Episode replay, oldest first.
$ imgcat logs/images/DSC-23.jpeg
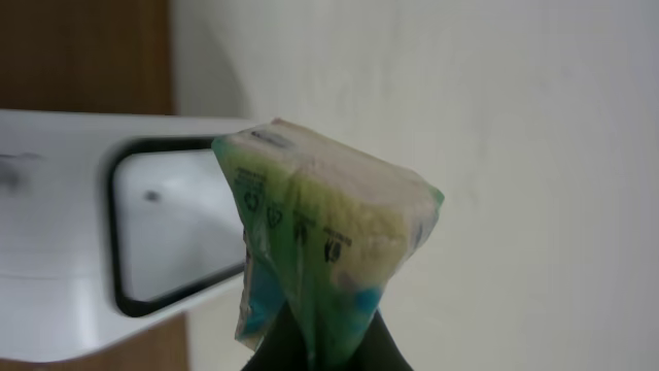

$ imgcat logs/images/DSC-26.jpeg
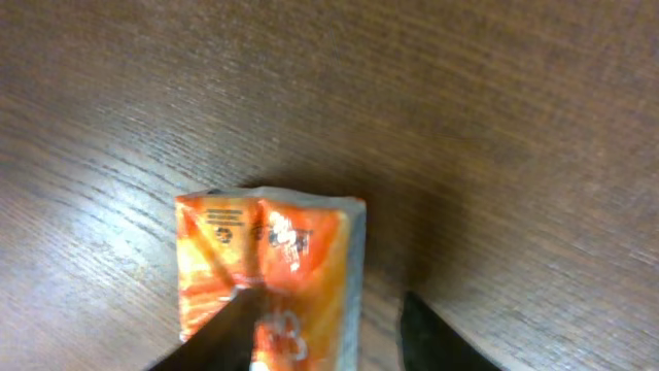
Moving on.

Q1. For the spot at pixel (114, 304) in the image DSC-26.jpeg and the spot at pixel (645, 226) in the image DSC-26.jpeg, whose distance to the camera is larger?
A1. The spot at pixel (114, 304) in the image DSC-26.jpeg is the farther one.

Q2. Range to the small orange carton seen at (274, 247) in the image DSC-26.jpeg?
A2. 3.4 inches, roughly.

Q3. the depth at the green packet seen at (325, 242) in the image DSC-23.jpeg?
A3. Looks like 2.8 inches.

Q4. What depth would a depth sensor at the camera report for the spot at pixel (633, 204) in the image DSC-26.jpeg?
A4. It's roughly 3.3 inches from the lens.

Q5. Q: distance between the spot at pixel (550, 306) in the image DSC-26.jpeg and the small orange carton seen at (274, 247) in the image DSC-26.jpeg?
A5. Close to 3.1 inches.

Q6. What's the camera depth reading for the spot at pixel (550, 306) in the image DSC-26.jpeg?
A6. 3.6 inches from the camera.

